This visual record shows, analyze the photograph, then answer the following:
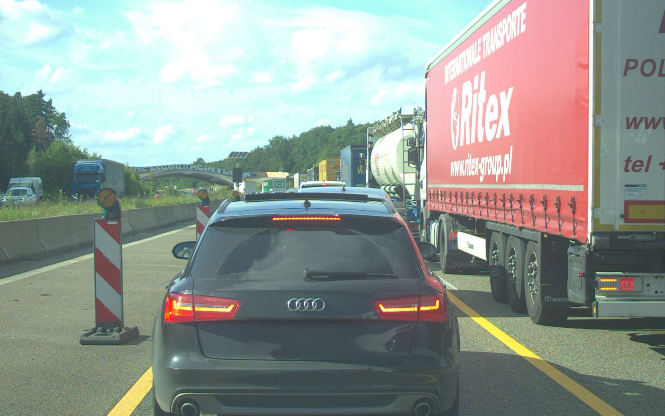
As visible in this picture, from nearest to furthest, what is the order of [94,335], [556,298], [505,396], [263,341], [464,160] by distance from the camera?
[263,341] < [505,396] < [94,335] < [556,298] < [464,160]

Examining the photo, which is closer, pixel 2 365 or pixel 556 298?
pixel 2 365

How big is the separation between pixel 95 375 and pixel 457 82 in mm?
12110

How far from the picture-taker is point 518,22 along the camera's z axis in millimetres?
14686

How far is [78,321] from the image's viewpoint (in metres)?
13.5

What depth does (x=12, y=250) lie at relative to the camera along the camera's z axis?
79.3 feet

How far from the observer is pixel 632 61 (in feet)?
33.4

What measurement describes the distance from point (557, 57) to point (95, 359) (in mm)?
5581

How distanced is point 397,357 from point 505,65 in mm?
9715

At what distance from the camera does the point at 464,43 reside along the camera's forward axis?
19525 millimetres

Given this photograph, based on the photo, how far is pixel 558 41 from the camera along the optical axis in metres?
12.3

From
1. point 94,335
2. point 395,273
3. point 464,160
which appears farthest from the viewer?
point 464,160

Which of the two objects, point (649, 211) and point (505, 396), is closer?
point (505, 396)

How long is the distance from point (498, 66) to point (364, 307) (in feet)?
33.4

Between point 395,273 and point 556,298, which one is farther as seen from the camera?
point 556,298

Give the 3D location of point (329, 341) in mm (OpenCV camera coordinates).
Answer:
(-2, 740, 6437)

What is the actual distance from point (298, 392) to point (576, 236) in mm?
5742

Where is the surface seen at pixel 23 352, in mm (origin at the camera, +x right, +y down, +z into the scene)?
(-2841, 1367, 10966)

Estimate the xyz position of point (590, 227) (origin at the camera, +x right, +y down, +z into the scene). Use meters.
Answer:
(2.33, 0.21, 10.64)

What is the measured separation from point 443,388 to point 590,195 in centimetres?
475

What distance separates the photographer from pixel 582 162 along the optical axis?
10.7m

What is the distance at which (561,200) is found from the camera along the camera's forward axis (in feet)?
38.8

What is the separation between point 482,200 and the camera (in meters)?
17.2
